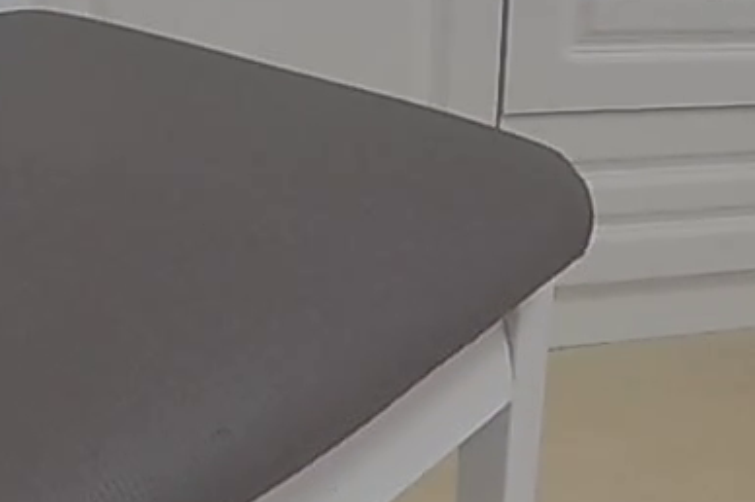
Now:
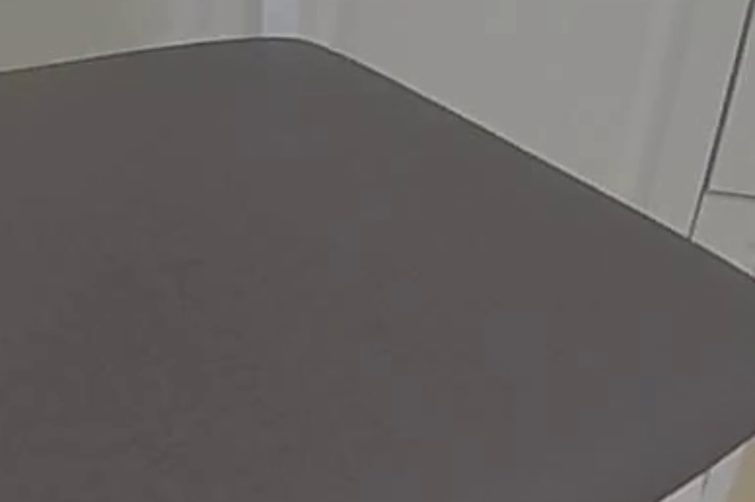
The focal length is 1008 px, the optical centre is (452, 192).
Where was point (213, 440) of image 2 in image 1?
out of view
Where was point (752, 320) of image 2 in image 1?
[522, 174]
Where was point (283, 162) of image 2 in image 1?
[10, 115]
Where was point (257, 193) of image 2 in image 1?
out of view
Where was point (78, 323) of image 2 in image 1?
out of view
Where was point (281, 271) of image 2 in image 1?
[3, 210]
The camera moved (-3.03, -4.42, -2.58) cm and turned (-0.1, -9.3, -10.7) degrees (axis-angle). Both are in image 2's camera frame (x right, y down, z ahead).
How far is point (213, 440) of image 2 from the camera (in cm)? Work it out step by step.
In image 1: out of view, so can't triangulate
Estimated depth ≈ 26.7 cm
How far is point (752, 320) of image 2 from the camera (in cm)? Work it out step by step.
In image 1: (522, 174)
Lens distortion: too large to triangulate
Estimated depth ≈ 35.8 cm
